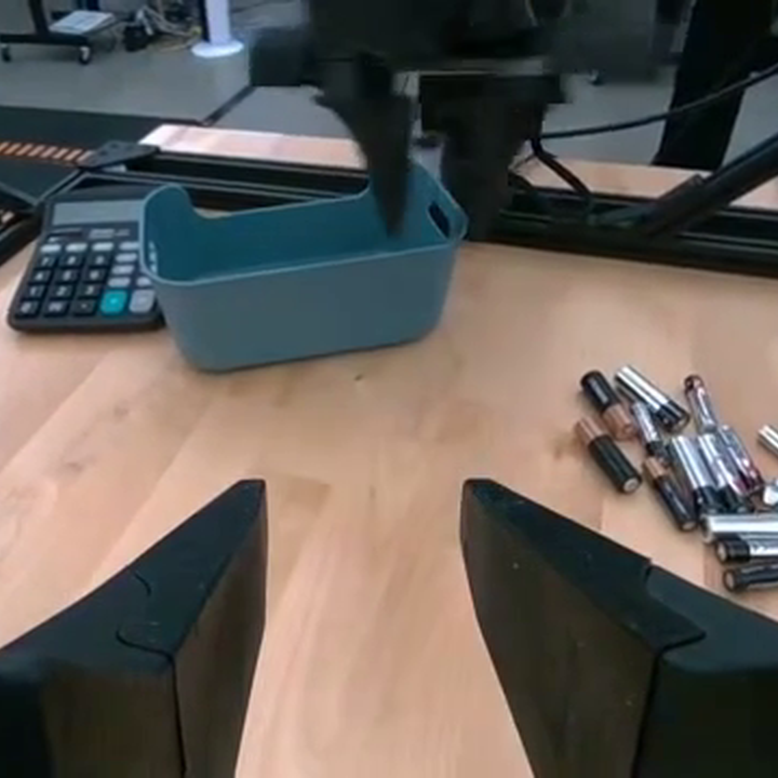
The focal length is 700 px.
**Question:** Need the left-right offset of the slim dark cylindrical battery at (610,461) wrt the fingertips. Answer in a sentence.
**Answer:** The side-to-side move that centers the gripper on the slim dark cylindrical battery at (610,461) is 15.3 centimeters to the right.

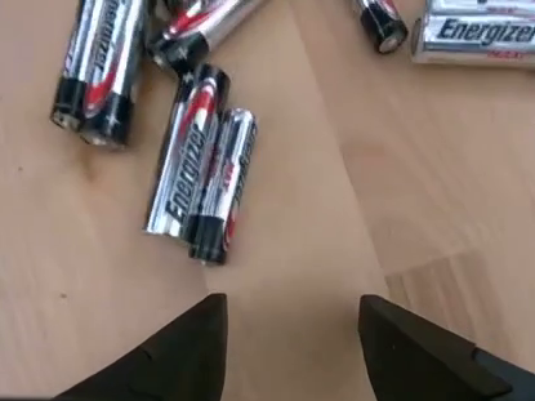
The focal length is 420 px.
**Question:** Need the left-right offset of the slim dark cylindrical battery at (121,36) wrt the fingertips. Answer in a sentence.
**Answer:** The side-to-side move that centers the gripper on the slim dark cylindrical battery at (121,36) is 5.1 centimeters to the left.

